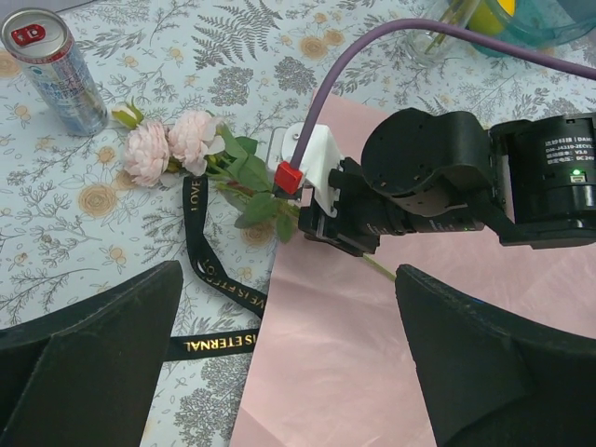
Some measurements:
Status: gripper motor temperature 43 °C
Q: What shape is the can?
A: A cylinder
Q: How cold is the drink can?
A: I can't tell the can's temperature from a photo.
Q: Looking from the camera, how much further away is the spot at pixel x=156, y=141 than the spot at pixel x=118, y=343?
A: About 0.288 metres
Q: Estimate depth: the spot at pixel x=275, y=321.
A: About 0.397 metres
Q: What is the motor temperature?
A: 43 °C
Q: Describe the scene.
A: A black robot arm with a purple cable reaches over a table with a floral-patterned cover. Pale pink flowers with green leaves lie near a black ribbon with white lettering and a sheet of pink paper. A metal can stands in the top left, and part of a teal bowl shows in the top right.
